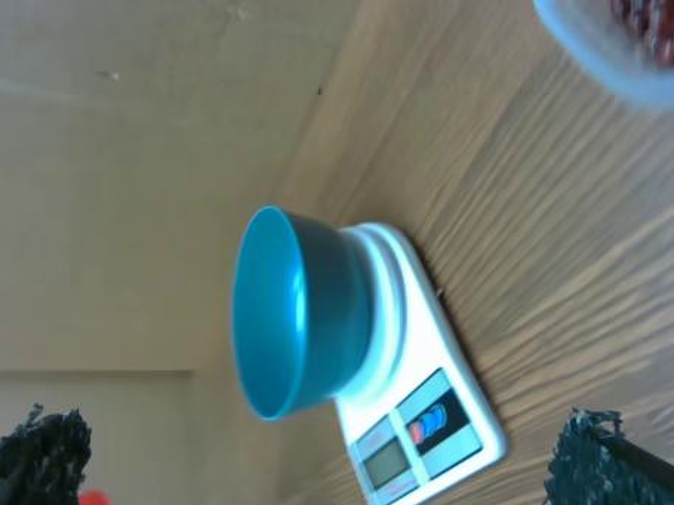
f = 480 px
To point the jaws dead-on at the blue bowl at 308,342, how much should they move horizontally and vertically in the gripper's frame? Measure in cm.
Left by 1.3 centimetres / down by 10.4 centimetres
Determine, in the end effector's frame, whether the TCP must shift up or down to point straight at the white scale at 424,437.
Down
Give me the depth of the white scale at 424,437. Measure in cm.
33.0 centimetres
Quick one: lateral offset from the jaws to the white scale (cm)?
Right by 6.6 centimetres
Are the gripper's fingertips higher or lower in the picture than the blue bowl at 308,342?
Lower
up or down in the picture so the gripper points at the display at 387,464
Down
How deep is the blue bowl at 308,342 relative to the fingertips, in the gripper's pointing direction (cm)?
19.0 centimetres
